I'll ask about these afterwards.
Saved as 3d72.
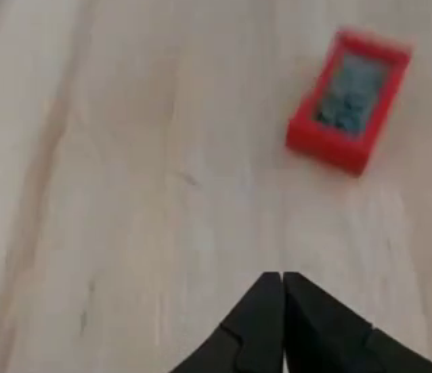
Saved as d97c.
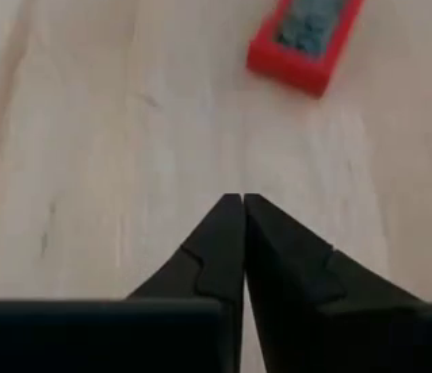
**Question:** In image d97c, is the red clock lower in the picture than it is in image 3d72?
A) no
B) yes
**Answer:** A

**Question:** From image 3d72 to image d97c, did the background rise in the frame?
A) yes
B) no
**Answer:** A

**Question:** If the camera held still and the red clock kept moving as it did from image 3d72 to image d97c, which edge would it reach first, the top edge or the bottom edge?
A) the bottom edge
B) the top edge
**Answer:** B

